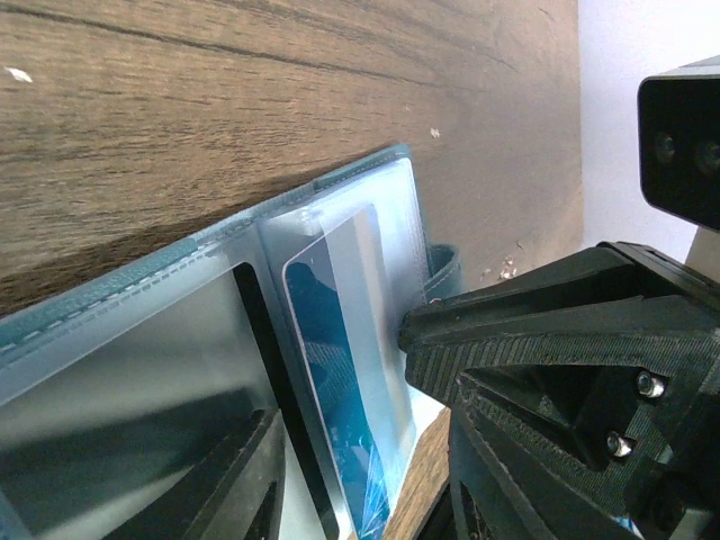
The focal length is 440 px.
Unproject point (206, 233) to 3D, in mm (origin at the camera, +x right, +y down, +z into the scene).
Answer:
(-32, -8, 90)

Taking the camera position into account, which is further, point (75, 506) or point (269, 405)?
point (269, 405)

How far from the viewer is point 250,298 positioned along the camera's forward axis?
9.7cm

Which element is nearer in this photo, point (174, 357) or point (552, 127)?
point (174, 357)

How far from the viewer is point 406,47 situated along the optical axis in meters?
0.168

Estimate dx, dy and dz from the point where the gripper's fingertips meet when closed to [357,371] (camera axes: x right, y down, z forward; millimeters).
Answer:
(-3, -9, 22)

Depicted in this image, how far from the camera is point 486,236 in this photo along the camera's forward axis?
251 millimetres

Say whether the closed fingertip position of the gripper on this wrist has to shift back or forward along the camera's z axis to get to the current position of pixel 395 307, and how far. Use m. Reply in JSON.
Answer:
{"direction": "forward", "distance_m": 0.040}

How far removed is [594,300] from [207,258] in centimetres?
12.0

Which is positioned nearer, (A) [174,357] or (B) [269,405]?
(A) [174,357]

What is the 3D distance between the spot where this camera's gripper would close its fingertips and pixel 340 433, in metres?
0.018

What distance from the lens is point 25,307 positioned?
0.217 feet

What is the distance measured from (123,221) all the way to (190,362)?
0.096 ft

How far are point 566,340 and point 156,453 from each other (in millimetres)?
98

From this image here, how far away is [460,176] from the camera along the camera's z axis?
217 mm

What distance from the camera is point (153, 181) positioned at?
8.3 centimetres

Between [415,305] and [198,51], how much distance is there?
9.5 centimetres

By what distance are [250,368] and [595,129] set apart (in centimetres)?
64.8

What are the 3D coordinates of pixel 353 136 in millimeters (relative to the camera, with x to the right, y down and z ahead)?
(-3, -43, 139)

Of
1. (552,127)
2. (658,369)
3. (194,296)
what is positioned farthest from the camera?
(552,127)

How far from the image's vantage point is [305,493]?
0.115 m

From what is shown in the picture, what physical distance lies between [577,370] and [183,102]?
0.137 meters

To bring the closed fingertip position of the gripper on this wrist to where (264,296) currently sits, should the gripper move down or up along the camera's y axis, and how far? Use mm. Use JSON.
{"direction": "up", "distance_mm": 30}

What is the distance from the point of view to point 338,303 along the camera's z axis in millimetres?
109

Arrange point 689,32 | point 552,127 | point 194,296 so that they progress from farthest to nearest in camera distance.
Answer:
point 689,32
point 552,127
point 194,296

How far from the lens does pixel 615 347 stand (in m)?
0.110

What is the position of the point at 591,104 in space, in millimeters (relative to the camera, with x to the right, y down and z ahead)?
(310, -232, 596)
